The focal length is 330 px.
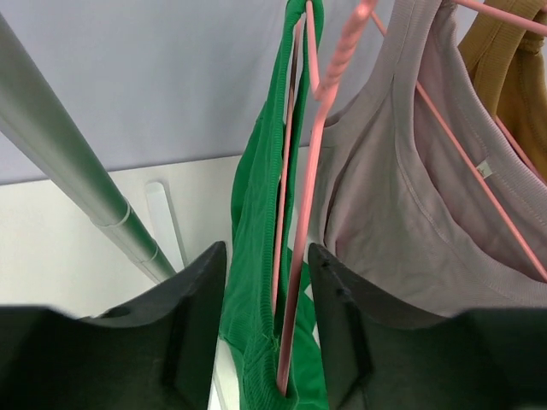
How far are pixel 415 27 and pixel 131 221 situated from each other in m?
0.248

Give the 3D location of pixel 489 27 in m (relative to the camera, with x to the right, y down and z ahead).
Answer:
(0.160, -0.135, 0.247)

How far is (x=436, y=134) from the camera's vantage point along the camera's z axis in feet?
0.930

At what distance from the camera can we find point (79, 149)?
0.125m

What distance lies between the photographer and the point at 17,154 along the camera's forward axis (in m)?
0.470

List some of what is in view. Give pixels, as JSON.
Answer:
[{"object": "green strap", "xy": [256, 256]}, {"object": "pink hanger wire", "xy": [312, 188]}]

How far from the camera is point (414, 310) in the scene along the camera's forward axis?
7.5cm

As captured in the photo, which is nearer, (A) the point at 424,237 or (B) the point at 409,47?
(B) the point at 409,47

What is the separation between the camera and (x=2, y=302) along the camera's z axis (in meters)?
0.464

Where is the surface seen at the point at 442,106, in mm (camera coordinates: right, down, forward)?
(135, -82, 267)

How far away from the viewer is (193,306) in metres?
0.082

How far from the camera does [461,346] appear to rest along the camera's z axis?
3.7 centimetres

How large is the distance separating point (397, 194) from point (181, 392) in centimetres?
31.5

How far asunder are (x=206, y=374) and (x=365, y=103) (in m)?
0.306

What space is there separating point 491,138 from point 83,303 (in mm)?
526

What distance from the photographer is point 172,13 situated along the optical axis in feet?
1.060

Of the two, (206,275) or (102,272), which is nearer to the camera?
(206,275)

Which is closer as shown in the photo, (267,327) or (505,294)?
(267,327)
